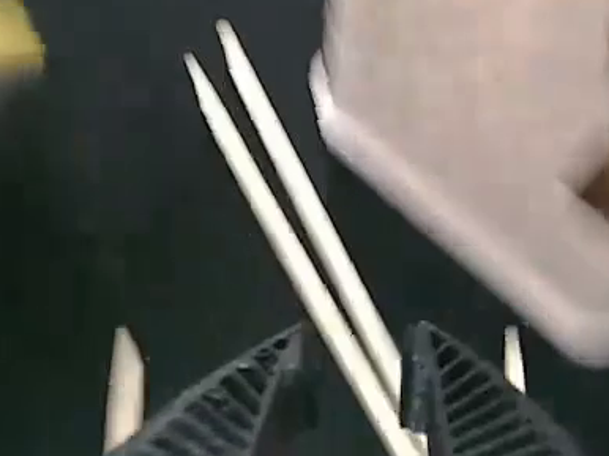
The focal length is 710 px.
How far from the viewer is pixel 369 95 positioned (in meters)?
0.22

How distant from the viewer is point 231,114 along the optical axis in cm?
24.0

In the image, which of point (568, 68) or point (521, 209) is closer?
point (568, 68)

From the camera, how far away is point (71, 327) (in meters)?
0.22

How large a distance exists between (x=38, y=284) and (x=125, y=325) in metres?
0.03

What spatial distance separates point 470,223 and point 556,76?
77mm

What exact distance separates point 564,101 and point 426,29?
0.04 meters

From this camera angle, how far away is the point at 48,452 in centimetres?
20.9

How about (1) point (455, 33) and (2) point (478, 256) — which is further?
(2) point (478, 256)

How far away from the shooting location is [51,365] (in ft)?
0.71

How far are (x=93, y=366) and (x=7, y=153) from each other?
0.244ft

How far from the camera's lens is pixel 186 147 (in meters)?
0.24

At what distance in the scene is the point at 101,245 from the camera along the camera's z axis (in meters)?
0.23

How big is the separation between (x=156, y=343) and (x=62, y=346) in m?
0.03

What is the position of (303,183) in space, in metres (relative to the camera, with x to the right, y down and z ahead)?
(0.000, -0.014, 0.233)

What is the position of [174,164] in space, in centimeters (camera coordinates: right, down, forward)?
(-4.2, -2.0, 23.5)

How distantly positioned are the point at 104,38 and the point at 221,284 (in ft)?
0.31

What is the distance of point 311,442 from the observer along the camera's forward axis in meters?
0.21

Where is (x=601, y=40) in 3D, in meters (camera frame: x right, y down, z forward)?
(0.060, -0.038, 0.140)

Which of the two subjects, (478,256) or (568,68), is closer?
(568,68)

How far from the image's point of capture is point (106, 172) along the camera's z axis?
23.4cm
